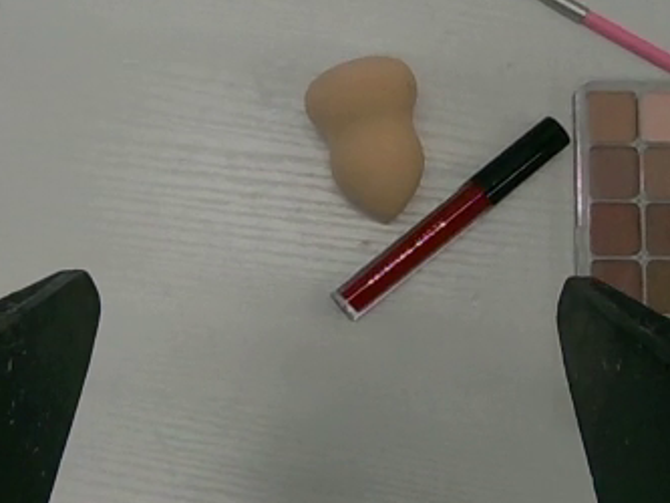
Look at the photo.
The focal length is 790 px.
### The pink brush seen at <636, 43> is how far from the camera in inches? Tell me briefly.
Somewhere near 11.3in.

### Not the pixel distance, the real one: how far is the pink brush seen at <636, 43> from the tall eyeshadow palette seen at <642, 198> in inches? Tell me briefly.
Straight line: 2.3in.

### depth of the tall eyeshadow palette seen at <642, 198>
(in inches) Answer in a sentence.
The depth is 11.2in.

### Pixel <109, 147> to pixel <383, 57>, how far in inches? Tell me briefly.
~4.3in

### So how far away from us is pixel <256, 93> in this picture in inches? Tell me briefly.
Depth: 11.6in.

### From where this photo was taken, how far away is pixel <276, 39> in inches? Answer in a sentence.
That's 11.6in.

